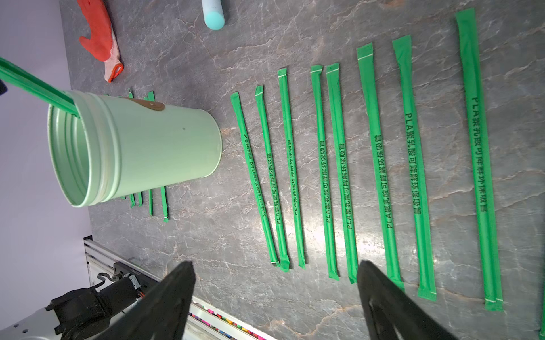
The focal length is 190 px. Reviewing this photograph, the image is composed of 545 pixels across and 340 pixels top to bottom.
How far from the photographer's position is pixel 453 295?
0.590 ft

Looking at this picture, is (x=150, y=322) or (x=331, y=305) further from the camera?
(x=331, y=305)

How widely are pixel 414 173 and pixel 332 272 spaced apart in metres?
0.14

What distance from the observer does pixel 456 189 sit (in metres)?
0.17

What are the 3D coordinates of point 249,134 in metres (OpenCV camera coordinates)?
(-0.033, -0.041, 0.269)

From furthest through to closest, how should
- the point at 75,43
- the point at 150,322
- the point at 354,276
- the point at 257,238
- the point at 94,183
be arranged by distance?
1. the point at 75,43
2. the point at 257,238
3. the point at 354,276
4. the point at 94,183
5. the point at 150,322

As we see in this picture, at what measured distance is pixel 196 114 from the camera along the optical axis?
27.8 cm

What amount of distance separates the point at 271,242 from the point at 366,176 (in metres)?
0.15

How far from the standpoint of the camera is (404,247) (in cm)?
19.5

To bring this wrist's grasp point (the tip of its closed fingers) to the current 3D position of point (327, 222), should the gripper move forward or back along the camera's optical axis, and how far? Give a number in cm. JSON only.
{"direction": "forward", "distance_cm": 13.0}

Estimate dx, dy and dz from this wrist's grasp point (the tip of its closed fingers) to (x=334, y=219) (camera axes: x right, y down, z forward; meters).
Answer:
(0.071, 0.010, 0.131)

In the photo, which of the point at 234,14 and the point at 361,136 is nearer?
the point at 361,136

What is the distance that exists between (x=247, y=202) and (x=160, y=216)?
0.762ft

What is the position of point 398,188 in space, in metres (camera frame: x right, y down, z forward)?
(0.125, 0.022, 0.192)

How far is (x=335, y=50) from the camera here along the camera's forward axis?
0.670ft

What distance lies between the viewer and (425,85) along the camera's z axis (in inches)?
6.80

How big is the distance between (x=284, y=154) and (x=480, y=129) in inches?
7.11

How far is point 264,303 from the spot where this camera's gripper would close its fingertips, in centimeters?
24.4

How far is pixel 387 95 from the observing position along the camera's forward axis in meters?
0.19

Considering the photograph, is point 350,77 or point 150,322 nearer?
point 150,322

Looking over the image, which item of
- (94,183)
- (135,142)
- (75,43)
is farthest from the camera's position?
(75,43)

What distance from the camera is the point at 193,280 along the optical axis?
0.10 meters

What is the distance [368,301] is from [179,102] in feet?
1.17

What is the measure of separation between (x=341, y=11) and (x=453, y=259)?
0.823 ft

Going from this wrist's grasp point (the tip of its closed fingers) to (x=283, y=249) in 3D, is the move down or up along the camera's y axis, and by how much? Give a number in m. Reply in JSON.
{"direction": "down", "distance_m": 0.056}

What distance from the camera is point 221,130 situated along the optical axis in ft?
0.96

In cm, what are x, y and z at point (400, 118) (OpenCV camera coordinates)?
(12.2, -4.2, 18.4)
